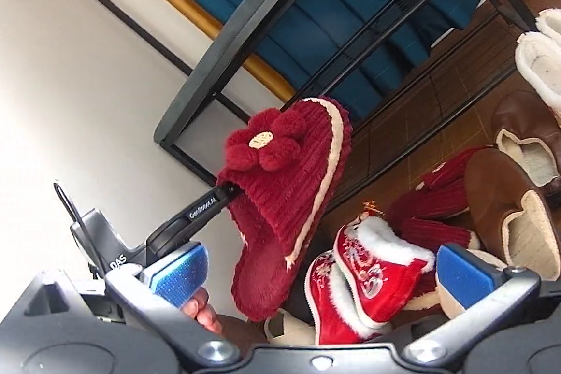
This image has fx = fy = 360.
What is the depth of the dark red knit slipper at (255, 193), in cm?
35.0
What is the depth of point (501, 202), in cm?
40.8
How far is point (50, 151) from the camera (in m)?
0.615
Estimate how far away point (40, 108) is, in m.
0.639
